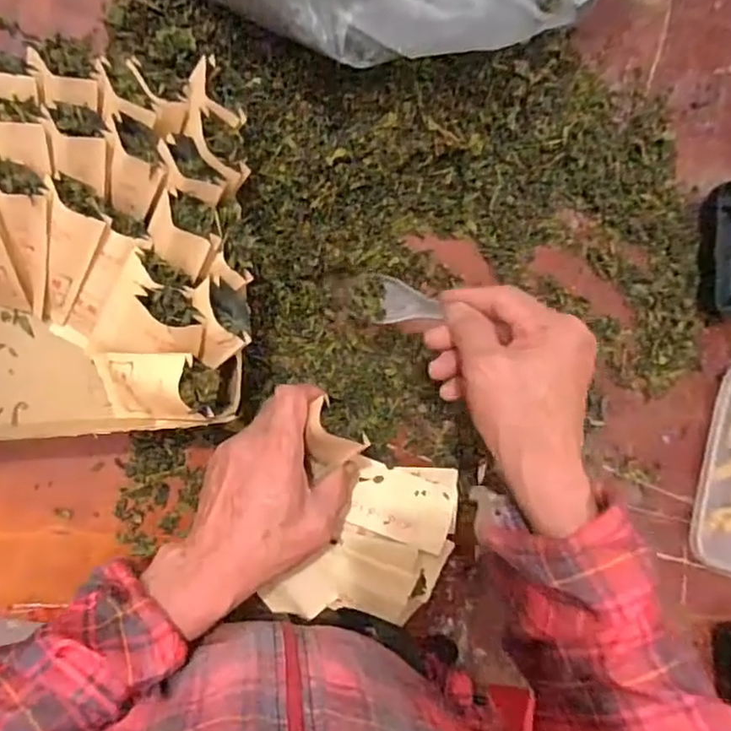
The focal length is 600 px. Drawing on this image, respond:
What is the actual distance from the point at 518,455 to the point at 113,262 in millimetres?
278

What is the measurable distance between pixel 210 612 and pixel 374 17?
372mm

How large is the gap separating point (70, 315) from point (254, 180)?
166 millimetres

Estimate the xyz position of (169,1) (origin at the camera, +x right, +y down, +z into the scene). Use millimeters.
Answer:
(-146, -266, 430)

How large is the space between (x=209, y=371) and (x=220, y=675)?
17.5 cm

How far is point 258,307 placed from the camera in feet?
1.492

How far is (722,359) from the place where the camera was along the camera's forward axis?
574 mm

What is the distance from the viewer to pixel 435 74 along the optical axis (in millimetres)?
458

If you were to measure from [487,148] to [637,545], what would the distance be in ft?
1.026

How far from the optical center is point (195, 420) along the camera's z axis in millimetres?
384

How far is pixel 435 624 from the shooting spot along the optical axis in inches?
19.59

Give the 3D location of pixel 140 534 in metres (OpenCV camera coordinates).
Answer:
(-0.176, 0.132, 0.436)

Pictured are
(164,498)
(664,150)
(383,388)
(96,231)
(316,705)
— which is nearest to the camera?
(316,705)

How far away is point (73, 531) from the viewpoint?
429 millimetres

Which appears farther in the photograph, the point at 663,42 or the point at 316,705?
the point at 663,42

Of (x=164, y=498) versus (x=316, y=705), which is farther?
(x=164, y=498)

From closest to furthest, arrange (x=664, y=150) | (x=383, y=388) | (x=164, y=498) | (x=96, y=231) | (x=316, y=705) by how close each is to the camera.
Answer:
1. (x=316, y=705)
2. (x=96, y=231)
3. (x=164, y=498)
4. (x=383, y=388)
5. (x=664, y=150)

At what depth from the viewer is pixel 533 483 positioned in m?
0.357

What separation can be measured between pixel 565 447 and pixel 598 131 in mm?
296

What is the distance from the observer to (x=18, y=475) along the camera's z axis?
1.361ft

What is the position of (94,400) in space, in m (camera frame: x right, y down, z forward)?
(-0.205, 0.027, 0.421)

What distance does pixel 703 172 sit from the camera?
0.577m

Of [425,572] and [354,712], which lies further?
[425,572]
